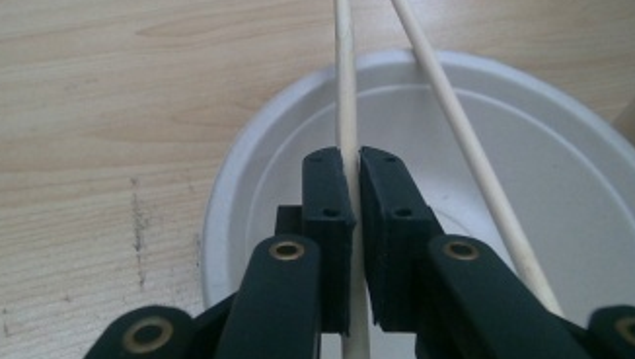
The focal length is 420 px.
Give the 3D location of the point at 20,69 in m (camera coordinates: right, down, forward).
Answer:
(-0.138, -0.051, 0.188)

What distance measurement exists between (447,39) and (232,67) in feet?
0.367

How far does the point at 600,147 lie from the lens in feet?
0.439

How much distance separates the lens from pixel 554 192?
14.5 cm

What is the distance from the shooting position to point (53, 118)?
0.583ft

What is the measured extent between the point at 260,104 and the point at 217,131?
0.077 ft

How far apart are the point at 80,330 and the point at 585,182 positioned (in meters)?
0.173

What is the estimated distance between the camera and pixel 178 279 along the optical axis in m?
0.151

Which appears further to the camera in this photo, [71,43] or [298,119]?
[71,43]

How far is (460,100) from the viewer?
0.149 meters

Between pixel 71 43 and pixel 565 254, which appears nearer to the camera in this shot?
pixel 565 254

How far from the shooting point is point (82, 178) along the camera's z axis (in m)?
0.166

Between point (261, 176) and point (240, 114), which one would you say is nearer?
point (261, 176)

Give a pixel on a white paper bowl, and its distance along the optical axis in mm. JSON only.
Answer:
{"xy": [573, 198], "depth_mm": 141}

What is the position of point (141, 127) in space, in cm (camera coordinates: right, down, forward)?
(-7.6, -2.2, 17.9)

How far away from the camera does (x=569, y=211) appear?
142mm

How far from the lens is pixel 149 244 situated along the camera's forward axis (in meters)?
0.156

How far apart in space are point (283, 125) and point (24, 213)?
10.8 cm
